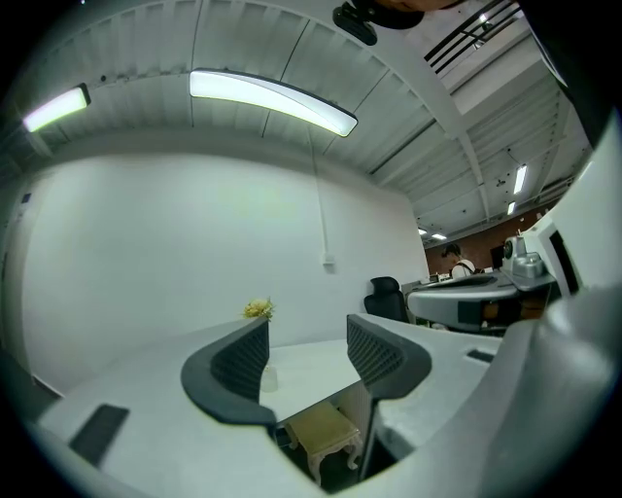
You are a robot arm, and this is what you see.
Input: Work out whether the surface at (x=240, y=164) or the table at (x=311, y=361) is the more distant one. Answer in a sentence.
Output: For the surface at (x=240, y=164) versus the table at (x=311, y=361), the deeper object is the surface at (x=240, y=164).
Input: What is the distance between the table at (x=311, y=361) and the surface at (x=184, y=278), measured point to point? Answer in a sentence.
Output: Measured point to point, the table at (x=311, y=361) and the surface at (x=184, y=278) are 82.9 centimeters apart.
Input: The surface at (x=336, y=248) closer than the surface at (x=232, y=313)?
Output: No.
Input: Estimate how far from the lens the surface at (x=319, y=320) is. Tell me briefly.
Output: The depth at the surface at (x=319, y=320) is 99.6 centimeters.
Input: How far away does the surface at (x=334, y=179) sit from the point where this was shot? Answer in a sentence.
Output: The photo places the surface at (x=334, y=179) at a depth of 155.8 centimeters.
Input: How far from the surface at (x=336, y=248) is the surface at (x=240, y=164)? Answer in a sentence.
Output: The surface at (x=336, y=248) lies at a distance from the surface at (x=240, y=164) of about 109.8 centimeters.
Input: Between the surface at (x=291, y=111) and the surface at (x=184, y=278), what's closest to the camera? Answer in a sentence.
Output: Between the surface at (x=291, y=111) and the surface at (x=184, y=278), the one more in the foreground is the surface at (x=184, y=278).
